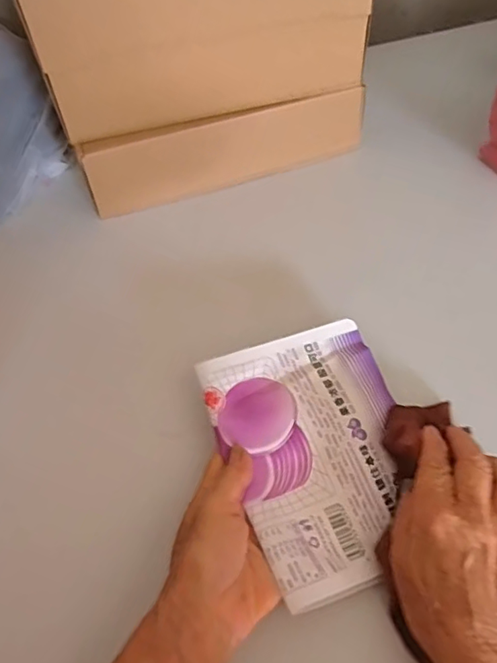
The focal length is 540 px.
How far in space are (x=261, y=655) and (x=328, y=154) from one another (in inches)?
19.43

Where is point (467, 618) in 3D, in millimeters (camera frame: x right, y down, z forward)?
(116, 150, 304)

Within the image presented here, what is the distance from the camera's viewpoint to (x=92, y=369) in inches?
19.14

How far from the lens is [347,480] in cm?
38.7

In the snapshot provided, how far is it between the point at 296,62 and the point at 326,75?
0.126 ft

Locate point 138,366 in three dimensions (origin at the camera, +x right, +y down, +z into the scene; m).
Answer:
(-0.098, 0.030, 0.485)

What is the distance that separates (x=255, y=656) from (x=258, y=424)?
0.138 m

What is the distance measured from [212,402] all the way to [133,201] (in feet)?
0.919

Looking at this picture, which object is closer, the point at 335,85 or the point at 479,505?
the point at 479,505

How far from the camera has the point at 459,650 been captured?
0.986 ft

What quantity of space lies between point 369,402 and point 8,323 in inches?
13.53

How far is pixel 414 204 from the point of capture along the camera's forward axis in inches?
27.06

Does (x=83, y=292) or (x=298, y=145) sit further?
(x=298, y=145)

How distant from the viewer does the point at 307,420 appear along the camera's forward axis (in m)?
0.402

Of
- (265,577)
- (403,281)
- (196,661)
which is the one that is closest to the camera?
(196,661)

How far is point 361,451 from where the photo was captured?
15.53 inches

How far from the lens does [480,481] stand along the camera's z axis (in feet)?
1.153

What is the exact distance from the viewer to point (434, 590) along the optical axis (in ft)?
1.038

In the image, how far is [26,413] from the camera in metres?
0.454

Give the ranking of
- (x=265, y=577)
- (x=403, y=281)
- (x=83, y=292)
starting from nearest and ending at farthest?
(x=265, y=577)
(x=83, y=292)
(x=403, y=281)

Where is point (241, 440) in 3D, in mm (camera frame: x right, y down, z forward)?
(-5, 76, 393)

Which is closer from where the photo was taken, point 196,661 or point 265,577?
point 196,661
